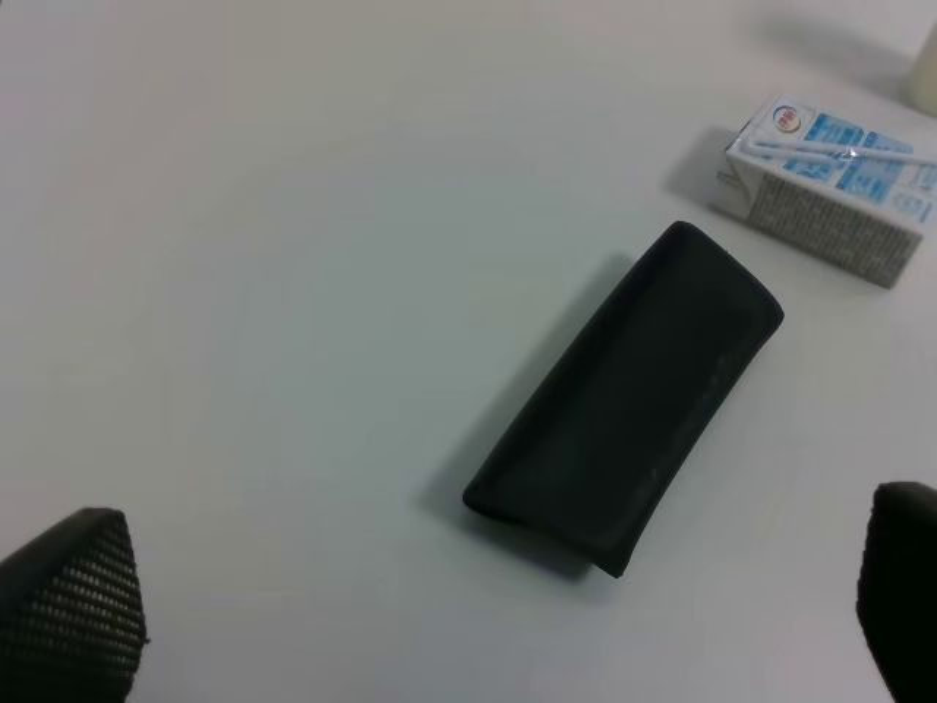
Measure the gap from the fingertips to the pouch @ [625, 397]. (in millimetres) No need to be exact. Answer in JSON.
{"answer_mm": 273}
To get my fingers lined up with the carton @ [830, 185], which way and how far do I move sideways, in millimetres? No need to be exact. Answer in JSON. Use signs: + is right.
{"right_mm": 181}
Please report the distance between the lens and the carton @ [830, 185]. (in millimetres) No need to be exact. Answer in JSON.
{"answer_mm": 453}
